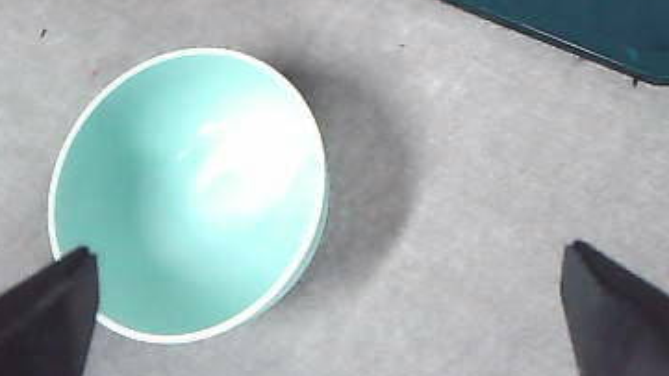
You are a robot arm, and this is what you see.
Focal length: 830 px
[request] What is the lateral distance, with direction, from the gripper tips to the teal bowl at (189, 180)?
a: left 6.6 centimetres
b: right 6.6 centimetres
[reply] a
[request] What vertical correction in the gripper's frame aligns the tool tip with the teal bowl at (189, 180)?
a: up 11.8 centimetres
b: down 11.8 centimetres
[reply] b
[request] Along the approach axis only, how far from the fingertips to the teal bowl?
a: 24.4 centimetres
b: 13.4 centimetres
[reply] a
